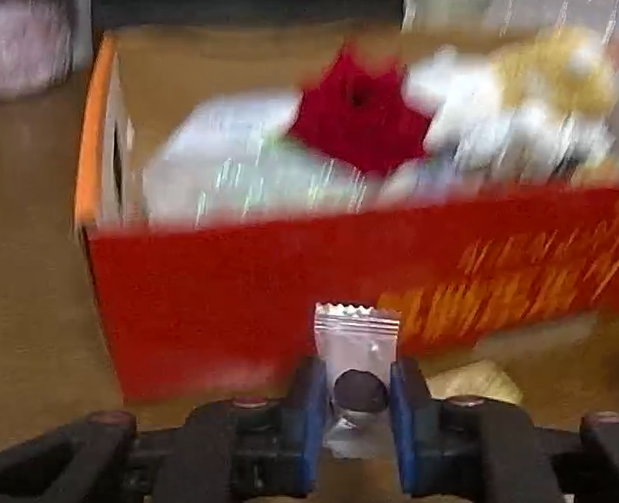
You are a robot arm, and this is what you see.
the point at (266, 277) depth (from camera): 195mm
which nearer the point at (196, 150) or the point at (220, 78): the point at (196, 150)
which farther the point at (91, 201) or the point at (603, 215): the point at (603, 215)
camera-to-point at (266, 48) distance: 382mm
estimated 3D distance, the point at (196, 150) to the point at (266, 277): 102mm
